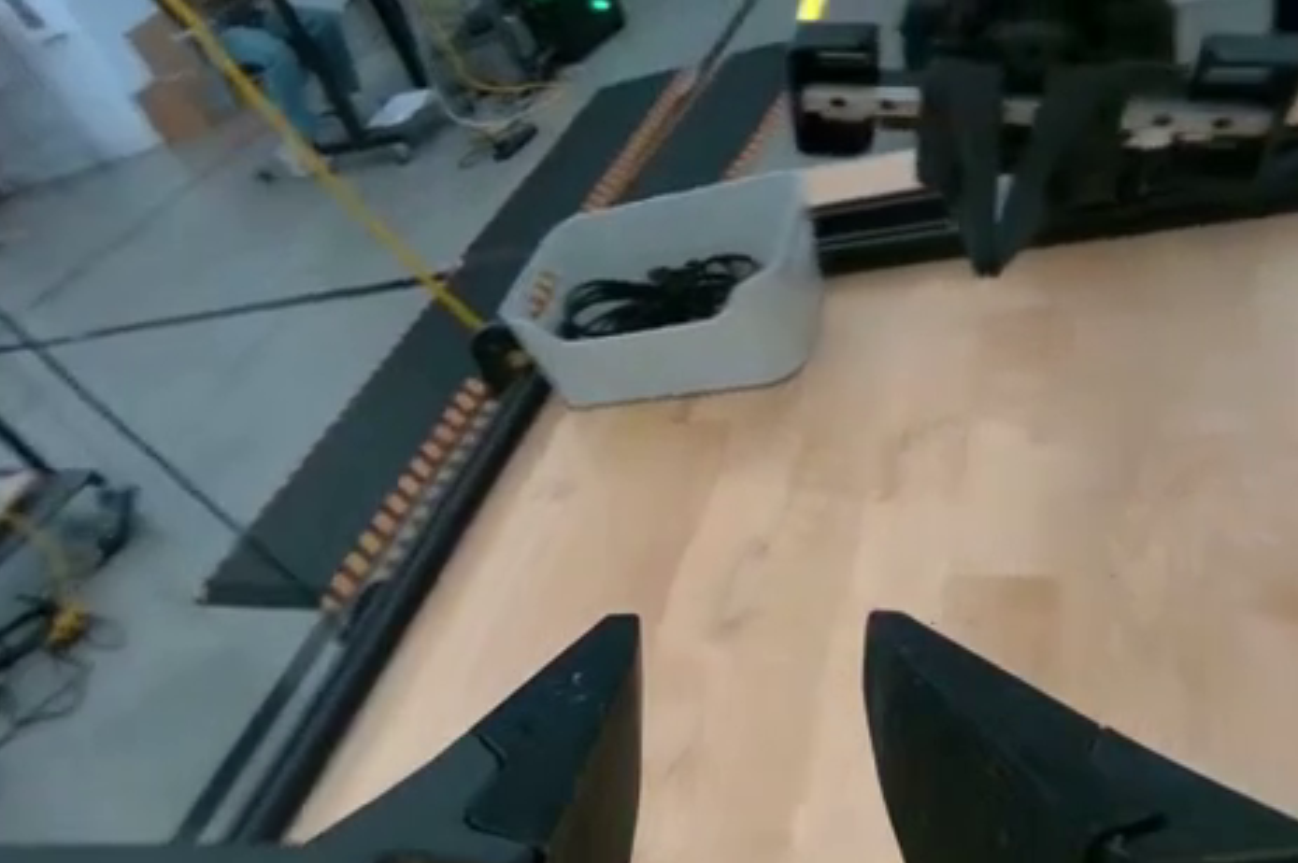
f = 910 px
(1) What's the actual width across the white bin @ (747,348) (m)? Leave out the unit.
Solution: 0.199
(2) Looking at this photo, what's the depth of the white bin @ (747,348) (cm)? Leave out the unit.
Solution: 56.2
